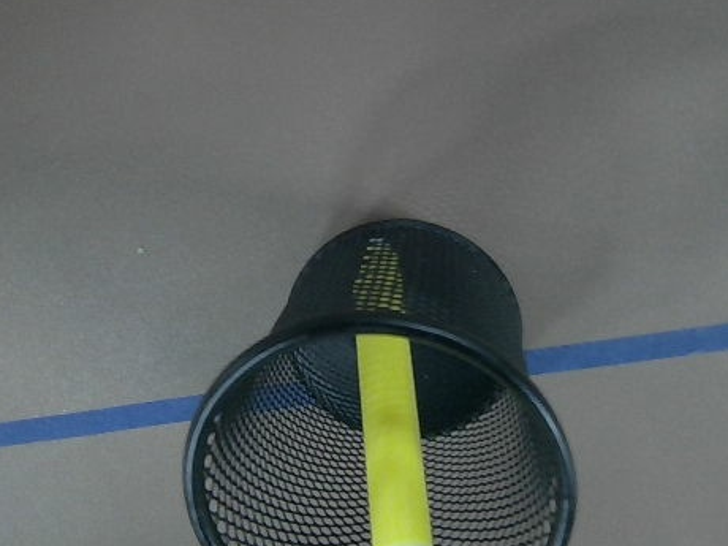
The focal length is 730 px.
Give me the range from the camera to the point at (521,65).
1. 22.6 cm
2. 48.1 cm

1. 22.6 cm

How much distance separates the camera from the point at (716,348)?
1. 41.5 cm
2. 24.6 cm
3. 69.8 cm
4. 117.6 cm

2. 24.6 cm

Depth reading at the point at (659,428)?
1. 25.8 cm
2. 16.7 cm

1. 25.8 cm

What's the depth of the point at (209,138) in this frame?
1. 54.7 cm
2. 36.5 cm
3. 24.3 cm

3. 24.3 cm

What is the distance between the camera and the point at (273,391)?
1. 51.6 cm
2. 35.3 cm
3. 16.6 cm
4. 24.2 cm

4. 24.2 cm

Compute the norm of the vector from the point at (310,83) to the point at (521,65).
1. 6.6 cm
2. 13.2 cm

1. 6.6 cm

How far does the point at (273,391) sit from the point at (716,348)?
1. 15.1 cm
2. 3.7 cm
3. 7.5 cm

1. 15.1 cm

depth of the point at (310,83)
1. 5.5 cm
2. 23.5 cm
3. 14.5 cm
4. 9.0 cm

2. 23.5 cm

